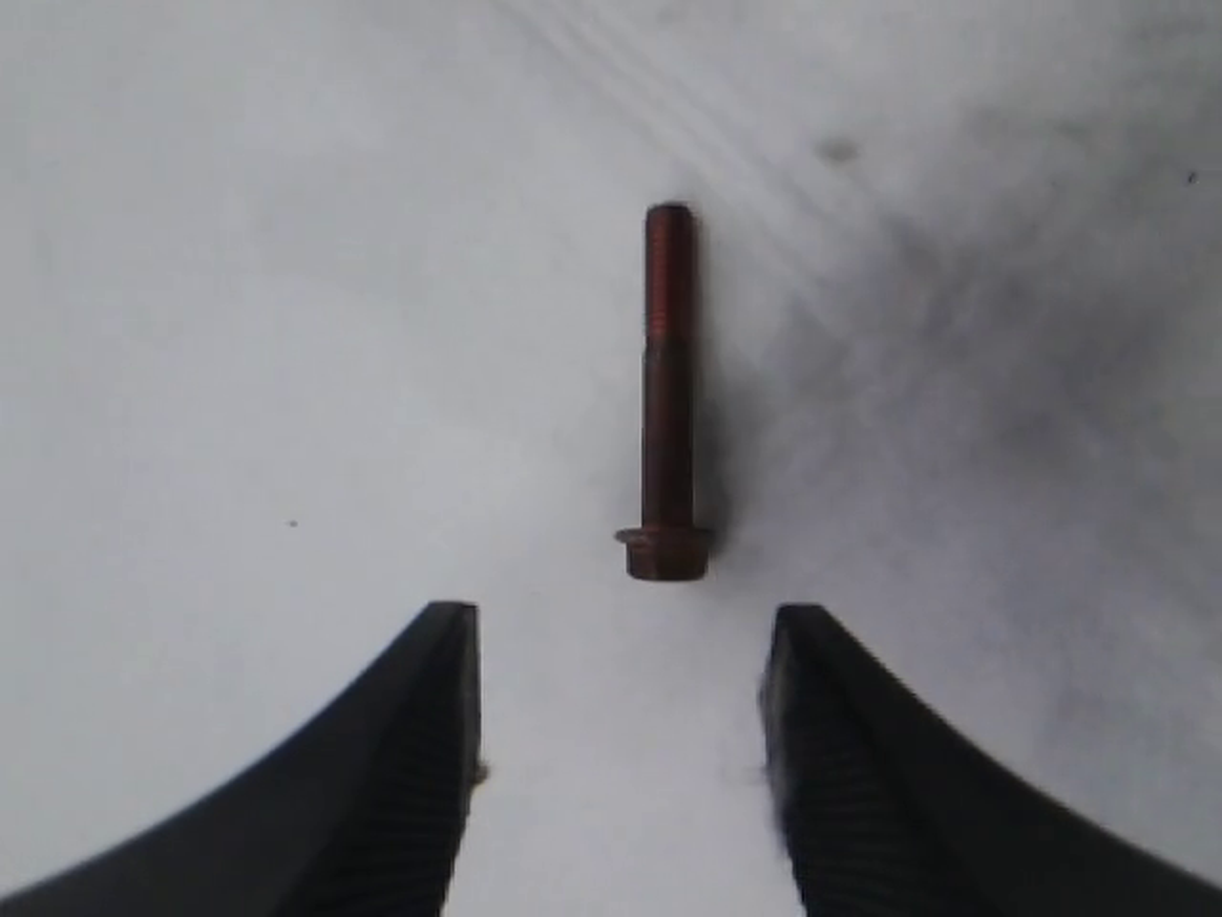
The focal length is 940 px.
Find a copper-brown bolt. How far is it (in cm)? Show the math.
Pixel: (669, 549)
Endpoints: (663, 205), (663, 579)
Size in pixels = 579 - 205 = 374 px
Actual size: about 7.3 cm
Distance = focal length * actual size / size in pixels = 940 * 7.3 / 374 = 18.3 cm
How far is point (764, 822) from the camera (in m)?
0.18
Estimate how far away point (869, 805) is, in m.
0.08
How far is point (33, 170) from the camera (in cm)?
26.9
